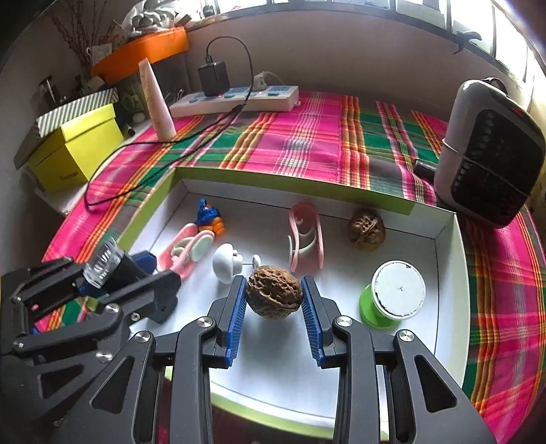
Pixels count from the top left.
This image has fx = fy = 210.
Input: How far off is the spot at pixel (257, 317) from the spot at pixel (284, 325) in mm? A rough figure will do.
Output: Somewhere around 18 mm.
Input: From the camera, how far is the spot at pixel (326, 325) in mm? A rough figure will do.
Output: It's about 75 mm away.
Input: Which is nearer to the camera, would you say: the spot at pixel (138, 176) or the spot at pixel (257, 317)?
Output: Looks like the spot at pixel (257, 317).
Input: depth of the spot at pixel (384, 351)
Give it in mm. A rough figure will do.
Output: Roughly 62 mm.
